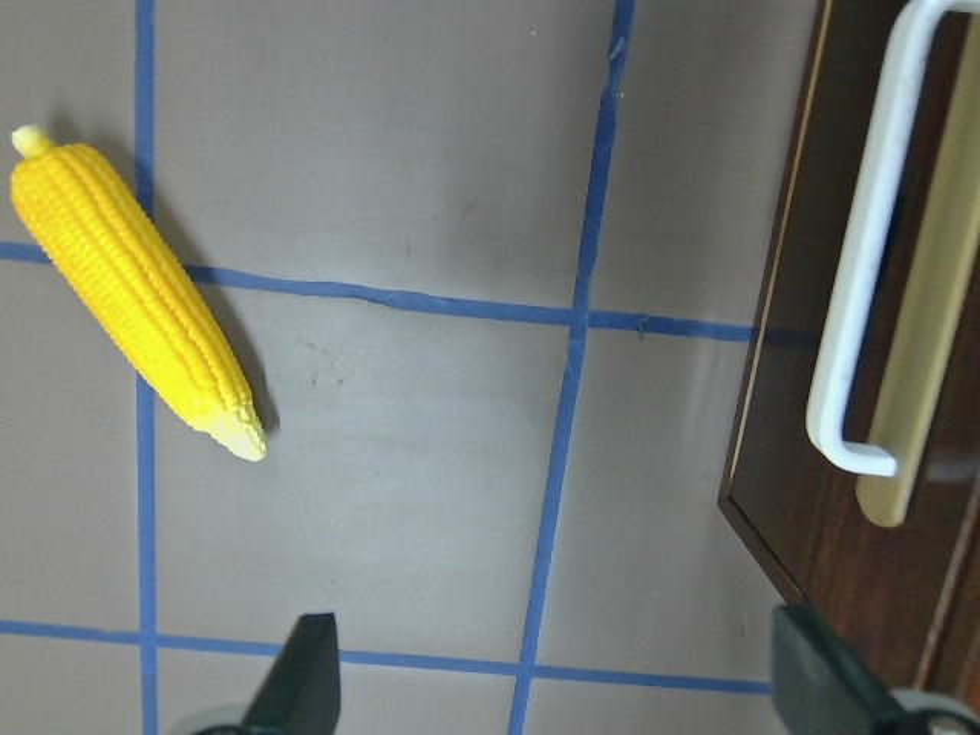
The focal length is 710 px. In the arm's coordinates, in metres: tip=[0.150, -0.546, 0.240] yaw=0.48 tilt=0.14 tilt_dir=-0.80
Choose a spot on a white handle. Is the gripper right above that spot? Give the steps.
White handle: at (899, 84)
Where the gripper would land: (499, 360)
Offset right in the picture: about 0.128 m
Offset up in the picture: about 0.126 m
Picture right, in the arm's axes = (cos(yaw), sin(yaw)) = (cos(0.48), sin(0.48)) = (0.887, 0.462)
Picture up, in the arm's axes = (-sin(yaw), cos(yaw)) = (-0.462, 0.887)
Move = offset right * picture right + offset up * picture up = 0.128 * (0.887, 0.462) + 0.126 * (-0.462, 0.887) = (0.055, 0.171) m
Goal = tip + move = (0.150, -0.546) + (0.055, 0.171) = (0.205, -0.375) m
Length of the move = sqrt(0.055^2 + 0.171^2) = 0.180 m
Lined up (within 0.02 m)? 0.180 >= 0.02, so no
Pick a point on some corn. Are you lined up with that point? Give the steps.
Corn: at (72, 202)
Where the gripper would land: (499, 360)
Offset right in the picture: about -0.201 m
Offset up in the picture: about 0.096 m
Picture right, in the arm's axes = (cos(yaw), sin(yaw)) = (cos(0.48), sin(0.48)) = (0.887, 0.462)
Picture up, in the arm's axes = (-sin(yaw), cos(yaw)) = (-0.462, 0.887)
Move = offset right * picture right + offset up * picture up = -0.201 * (0.887, 0.462) + 0.096 * (-0.462, 0.887) = (-0.223, -0.008) m
Goal = tip + move = (0.150, -0.546) + (-0.223, -0.008) = (-0.073, -0.554) m
Length of the move = sqrt((-0.223)^2 + (-0.008)^2) = 0.223 m
Lined up (within 0.02 m)? 0.223 >= 0.02, so no
